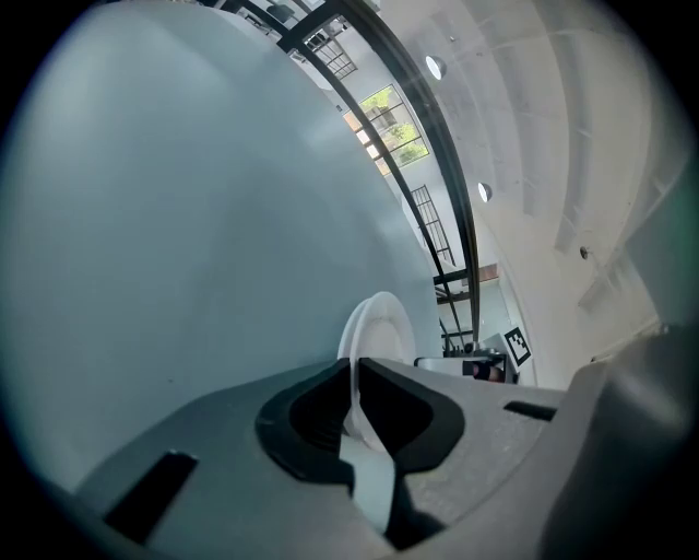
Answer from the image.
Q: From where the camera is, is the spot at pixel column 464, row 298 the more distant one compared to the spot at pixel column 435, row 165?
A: No
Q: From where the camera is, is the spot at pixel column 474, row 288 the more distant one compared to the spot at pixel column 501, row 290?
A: No
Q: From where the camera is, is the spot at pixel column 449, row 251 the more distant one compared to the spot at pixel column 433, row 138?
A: Yes
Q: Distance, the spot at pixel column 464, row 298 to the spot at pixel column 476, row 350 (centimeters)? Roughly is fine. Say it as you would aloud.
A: Four hundred fifty centimetres
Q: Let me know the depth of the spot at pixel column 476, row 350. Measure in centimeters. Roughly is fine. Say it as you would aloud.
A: Twenty-one centimetres
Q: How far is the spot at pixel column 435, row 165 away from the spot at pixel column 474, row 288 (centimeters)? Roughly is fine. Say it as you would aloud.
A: Seven hundred eighty centimetres
